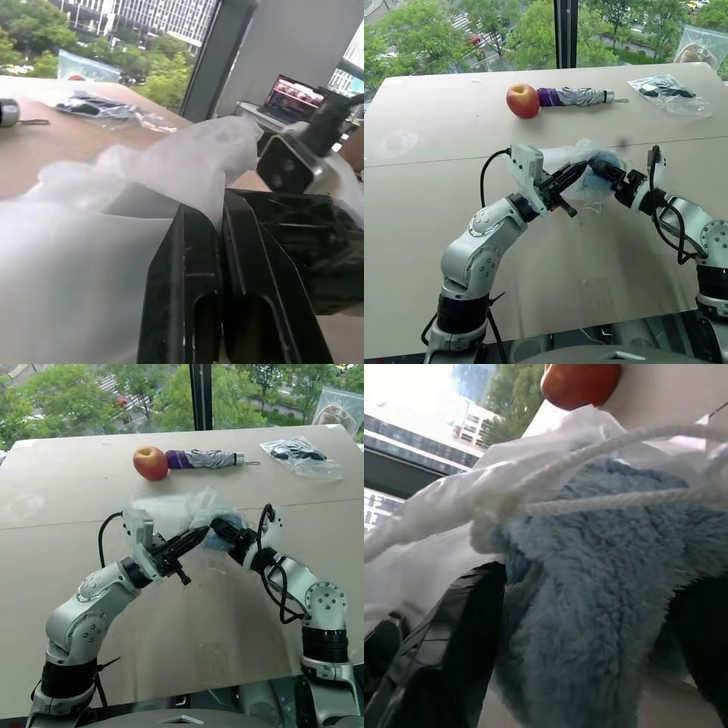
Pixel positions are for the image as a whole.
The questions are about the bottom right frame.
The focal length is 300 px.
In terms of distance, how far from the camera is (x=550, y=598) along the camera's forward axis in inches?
2.65

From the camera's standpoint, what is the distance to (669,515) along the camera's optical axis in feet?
0.23

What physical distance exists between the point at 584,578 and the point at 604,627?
11mm

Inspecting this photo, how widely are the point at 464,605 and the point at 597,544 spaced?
32 millimetres

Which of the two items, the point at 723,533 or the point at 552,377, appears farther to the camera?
the point at 552,377

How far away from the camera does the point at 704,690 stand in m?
0.07

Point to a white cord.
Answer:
[618,500]

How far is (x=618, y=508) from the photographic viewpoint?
2.65 inches

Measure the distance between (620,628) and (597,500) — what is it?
0.093 ft

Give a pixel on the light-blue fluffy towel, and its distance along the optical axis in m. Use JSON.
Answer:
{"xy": [603, 592], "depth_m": 0.063}

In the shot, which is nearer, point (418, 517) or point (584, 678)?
point (584, 678)

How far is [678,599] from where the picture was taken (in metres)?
0.07

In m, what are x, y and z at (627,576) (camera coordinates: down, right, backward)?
(0.007, 0.018, -0.065)

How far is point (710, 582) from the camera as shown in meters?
0.07

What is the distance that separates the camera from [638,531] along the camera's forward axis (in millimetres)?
67

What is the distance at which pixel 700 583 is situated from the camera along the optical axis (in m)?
0.07

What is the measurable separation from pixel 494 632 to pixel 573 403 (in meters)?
0.33

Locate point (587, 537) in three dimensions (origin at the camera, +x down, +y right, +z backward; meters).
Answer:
(-0.002, 0.009, -0.067)
